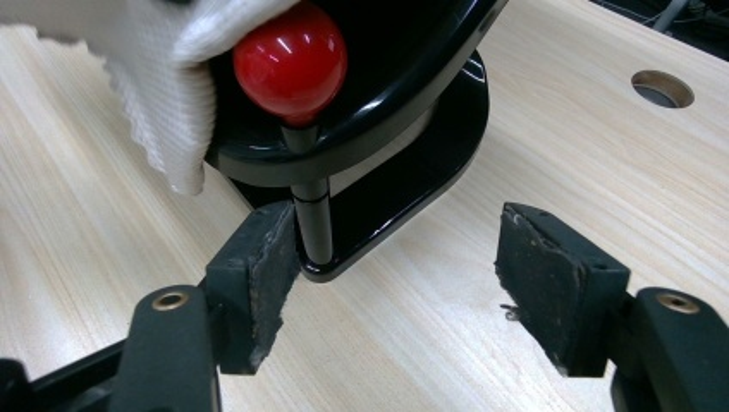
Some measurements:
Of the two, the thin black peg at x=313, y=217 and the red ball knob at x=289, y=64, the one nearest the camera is the red ball knob.
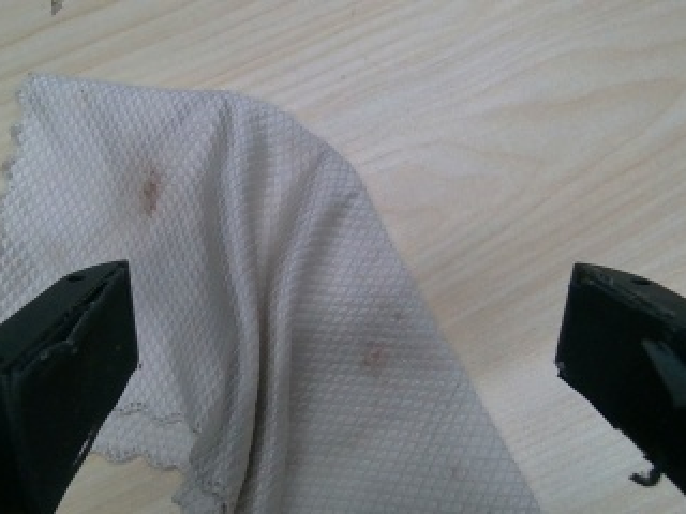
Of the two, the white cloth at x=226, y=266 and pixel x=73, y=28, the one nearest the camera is the white cloth at x=226, y=266.
